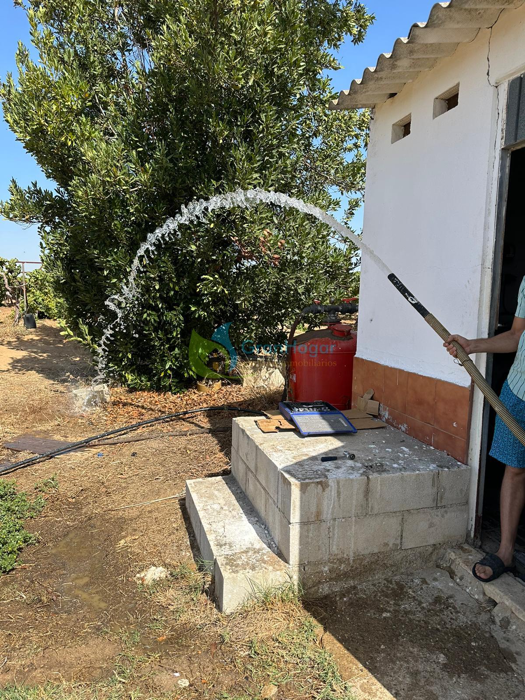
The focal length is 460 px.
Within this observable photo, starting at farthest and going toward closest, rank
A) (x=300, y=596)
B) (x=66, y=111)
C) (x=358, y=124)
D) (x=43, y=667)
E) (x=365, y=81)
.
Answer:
(x=358, y=124) → (x=66, y=111) → (x=365, y=81) → (x=300, y=596) → (x=43, y=667)

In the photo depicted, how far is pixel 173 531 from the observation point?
11.0 feet

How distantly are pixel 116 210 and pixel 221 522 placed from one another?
4.61 meters

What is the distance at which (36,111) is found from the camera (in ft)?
20.0

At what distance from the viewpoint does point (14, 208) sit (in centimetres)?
688

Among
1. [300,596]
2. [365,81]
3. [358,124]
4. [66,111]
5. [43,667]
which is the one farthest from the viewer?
[358,124]

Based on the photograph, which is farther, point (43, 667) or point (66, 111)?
point (66, 111)

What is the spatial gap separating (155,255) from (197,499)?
3.99 m

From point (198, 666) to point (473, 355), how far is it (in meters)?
2.22

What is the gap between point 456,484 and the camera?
9.00ft

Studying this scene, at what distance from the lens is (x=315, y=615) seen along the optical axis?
243 centimetres

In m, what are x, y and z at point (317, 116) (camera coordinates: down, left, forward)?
(-3.92, -0.92, 7.77)

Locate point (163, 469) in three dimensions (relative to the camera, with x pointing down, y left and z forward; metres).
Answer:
(1.17, 0.97, 4.53)

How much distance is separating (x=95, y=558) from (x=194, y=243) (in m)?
4.21

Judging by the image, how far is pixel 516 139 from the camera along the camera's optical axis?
2.47m

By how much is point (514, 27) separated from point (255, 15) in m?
4.15

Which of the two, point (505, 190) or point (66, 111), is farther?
point (66, 111)

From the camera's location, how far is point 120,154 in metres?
6.02

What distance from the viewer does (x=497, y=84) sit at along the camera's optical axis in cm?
259

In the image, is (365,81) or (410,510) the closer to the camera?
(410,510)

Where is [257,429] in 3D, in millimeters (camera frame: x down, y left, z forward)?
(590, 40, 3420)

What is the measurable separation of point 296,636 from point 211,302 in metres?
4.98

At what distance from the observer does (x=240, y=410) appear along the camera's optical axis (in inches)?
236
